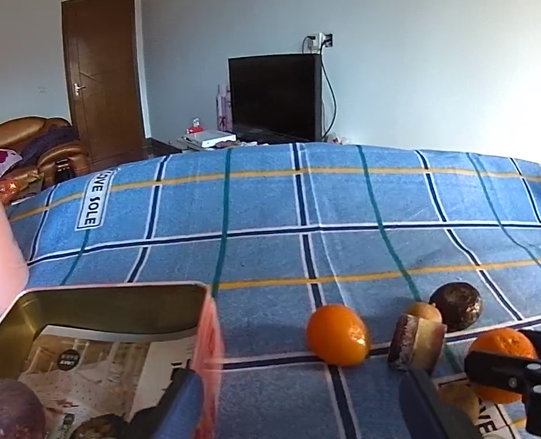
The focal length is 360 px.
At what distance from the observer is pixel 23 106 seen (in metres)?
3.150

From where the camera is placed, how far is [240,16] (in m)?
2.121

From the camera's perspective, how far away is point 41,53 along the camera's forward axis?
10.133 ft

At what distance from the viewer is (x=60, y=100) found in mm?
3441

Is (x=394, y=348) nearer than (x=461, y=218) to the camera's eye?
Yes

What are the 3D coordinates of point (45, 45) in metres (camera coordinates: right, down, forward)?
(-2.542, -2.087, 3.085)

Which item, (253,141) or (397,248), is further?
(253,141)

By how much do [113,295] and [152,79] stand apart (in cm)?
416.9

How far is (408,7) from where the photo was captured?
119.2cm

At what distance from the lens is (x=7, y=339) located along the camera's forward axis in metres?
0.182

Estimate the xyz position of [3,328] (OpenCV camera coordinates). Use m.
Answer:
(-0.181, 0.062, 0.181)

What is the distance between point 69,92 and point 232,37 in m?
2.435

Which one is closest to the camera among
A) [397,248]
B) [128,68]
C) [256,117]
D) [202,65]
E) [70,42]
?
[397,248]

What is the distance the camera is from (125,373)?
0.646ft

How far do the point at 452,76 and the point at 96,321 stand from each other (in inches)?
54.37

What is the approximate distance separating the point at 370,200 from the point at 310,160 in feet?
0.272

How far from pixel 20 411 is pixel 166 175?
0.301 m

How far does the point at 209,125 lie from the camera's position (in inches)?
114.38

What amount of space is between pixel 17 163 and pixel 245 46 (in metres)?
2.274

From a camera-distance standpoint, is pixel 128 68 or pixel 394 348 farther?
pixel 128 68

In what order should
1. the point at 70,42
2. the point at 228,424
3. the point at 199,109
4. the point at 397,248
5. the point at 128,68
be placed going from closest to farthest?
the point at 228,424, the point at 397,248, the point at 199,109, the point at 70,42, the point at 128,68

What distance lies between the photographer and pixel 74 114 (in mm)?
3660

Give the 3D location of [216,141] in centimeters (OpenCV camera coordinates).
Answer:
(-33.8, -48.9, 216.0)
